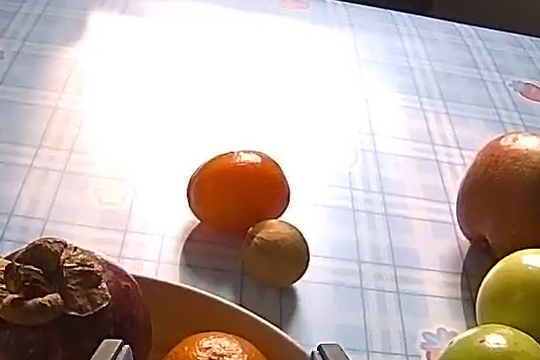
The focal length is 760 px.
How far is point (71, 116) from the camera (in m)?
0.38
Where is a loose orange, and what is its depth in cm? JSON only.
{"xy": [239, 189], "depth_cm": 31.2}
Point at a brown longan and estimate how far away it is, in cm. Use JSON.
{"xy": [275, 252], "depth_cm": 29.1}
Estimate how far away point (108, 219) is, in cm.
32.5
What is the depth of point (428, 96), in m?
0.44
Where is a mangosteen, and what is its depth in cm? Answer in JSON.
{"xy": [50, 309], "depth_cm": 20.6}
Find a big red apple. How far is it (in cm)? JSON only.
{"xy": [529, 192], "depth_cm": 29.8}
